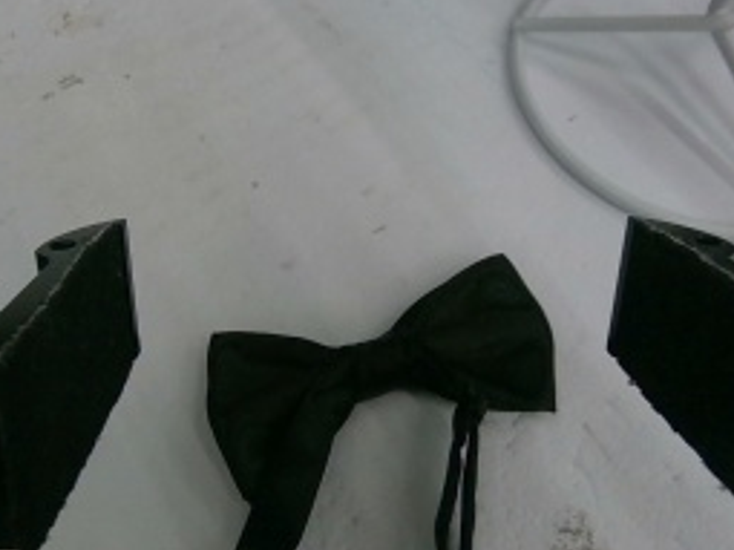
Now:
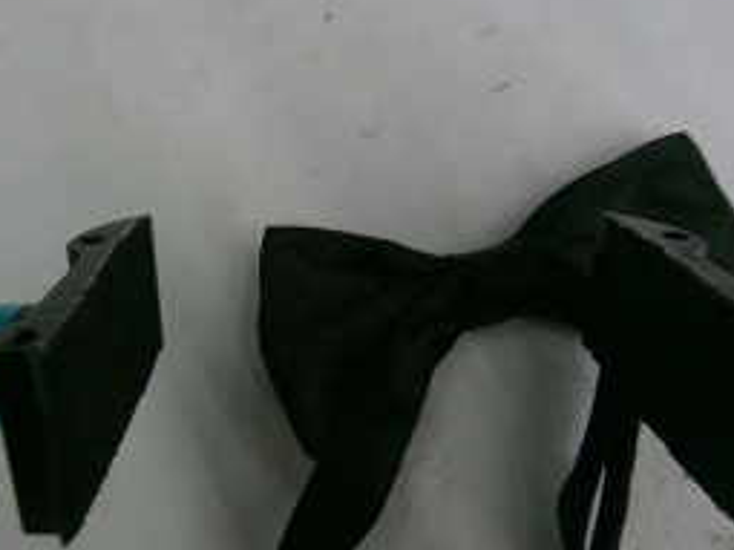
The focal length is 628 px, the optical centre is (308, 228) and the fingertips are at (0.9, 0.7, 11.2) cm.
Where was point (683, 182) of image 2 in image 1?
[502, 288]
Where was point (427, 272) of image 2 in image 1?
[327, 359]
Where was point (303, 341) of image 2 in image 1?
[239, 412]
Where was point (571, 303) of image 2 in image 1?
[430, 376]
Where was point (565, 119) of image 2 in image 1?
[425, 248]
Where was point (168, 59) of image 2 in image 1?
[138, 216]
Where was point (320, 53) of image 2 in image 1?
[250, 209]
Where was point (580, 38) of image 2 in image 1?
[432, 193]
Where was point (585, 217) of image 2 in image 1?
[436, 316]
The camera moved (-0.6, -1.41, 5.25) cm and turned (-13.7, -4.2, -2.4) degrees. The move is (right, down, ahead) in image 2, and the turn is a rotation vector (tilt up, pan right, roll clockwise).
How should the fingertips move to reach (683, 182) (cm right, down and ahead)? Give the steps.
Match in image 1: (502, 288)
Lens distortion: small
Without the rotation = (502, 288) rotated by (13.7, 4.2, 2.4) degrees = (555, 146)
Disparity in x = 555 − 683 = -128 px
Pixels from centre = 555 − 308 = 247 px
Depth = (focal length × move right − pixels from centre × move ahead) / disparity = (628 × (-0.6) − 247 × 5.25) / (-128) = (-376.8 − 1296.75) / (-128) = -1673.55 / (-128) = 13.1 cm
Right of the camera = (x − centre x) × depth / focal length = (683 − 308) × 13.1 / 628 = 7.8 cm
Down from the camera = (y − centre y) × depth / focal length = (182 − 228) × 13.1 / 628 = -1.0 cm
From the fingertips = (right, down, depth) − fingertips = (7.8, -1.0, 13.1) − (0.9, 0.7, 11.2) = (6.9, -1.7, 1.9) cm
Between the fingers? no
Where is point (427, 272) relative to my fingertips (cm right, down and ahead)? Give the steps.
Match in image 1: (327, 359)
Lens distortion: small
Without the rotation = (327, 359) rotated by (13.7, 4.2, 2.4) degrees = (370, 209)
Disparity in y = 209 − 272 = -63 px
Pixels from centre = 209 − 228 = -19 px
Depth = (focal length × move down − pixels from centre × move ahead) / disparity = (628 × (-1.41) − (-19) × 5.25) / (-63) = (-885.48 − (-99.75)) / (-63) = -785.73 / (-63) = 12.5 cm
Right of the camera = (x − centre x) × depth / focal length = (427 − 308) × 12.5 / 628 = 2.4 cm
Down from the camera = (y − centre y) × depth / focal length = (272 − 228) × 12.5 / 628 = 0.9 cm
From the fingertips = (right, down, depth) − fingertips = (2.4, 0.9, 12.5) − (0.9, 0.7, 11.2) = (1.5, 0.2, 1.3) cm
Between the fingers? maybe
